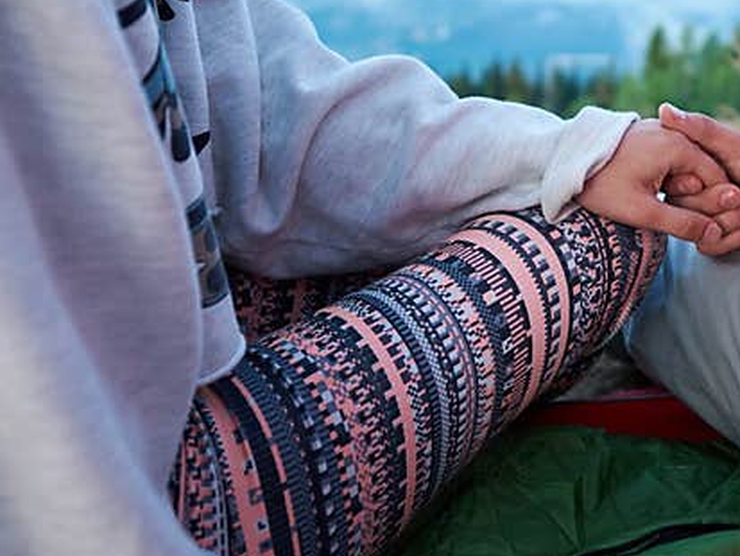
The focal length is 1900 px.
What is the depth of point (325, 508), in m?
1.270
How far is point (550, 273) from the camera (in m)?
1.428
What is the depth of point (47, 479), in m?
1.025
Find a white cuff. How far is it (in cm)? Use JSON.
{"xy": [581, 156], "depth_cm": 146.6}
